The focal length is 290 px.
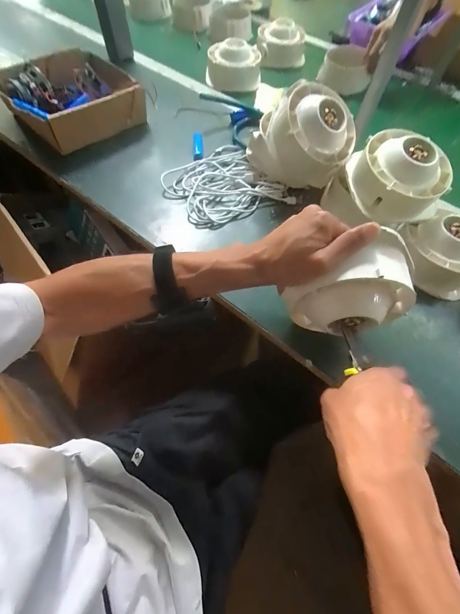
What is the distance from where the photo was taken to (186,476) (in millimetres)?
437

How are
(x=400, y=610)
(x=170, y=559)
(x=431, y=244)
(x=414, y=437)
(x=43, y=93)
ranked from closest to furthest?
(x=400, y=610) < (x=414, y=437) < (x=170, y=559) < (x=431, y=244) < (x=43, y=93)

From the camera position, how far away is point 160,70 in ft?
2.863

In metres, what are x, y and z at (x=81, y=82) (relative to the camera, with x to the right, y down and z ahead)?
(-0.342, -0.517, 0.677)

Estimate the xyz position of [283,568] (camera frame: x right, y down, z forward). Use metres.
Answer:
(0.100, 0.488, 0.548)

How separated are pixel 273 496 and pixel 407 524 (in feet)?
1.861

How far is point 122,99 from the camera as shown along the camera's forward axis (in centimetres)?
58.6

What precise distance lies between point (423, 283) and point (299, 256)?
28.2cm

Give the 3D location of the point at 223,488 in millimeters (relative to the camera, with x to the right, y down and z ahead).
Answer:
(-10, 276, 448)

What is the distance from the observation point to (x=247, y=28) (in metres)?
0.846

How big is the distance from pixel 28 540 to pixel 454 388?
0.473 meters

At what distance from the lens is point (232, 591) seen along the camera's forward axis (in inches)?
21.28

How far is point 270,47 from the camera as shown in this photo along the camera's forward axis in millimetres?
768

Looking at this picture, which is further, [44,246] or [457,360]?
[44,246]

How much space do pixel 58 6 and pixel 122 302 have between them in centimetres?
158.1

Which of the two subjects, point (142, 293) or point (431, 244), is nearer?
point (142, 293)

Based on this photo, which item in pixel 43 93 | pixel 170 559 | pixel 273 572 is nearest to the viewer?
pixel 170 559

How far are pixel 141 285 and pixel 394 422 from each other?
252 mm

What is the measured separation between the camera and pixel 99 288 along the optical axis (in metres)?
0.298

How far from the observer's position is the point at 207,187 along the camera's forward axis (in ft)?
1.747

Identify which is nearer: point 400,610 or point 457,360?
point 400,610

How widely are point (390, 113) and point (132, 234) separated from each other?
2.639 feet

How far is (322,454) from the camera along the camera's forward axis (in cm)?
65.8
